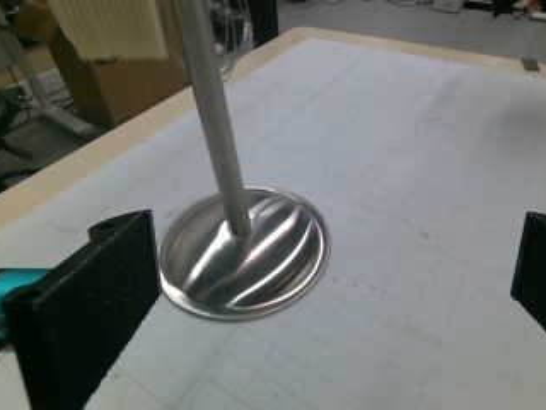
> Where along the depth axis is pixel (23, 226), counting from the camera?
36.5 cm.
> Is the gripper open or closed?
Open
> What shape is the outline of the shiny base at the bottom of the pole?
Round
> What's the depth of the spot @ (108, 26) in this frame?
18.9 cm.
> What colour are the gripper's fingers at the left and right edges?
Black
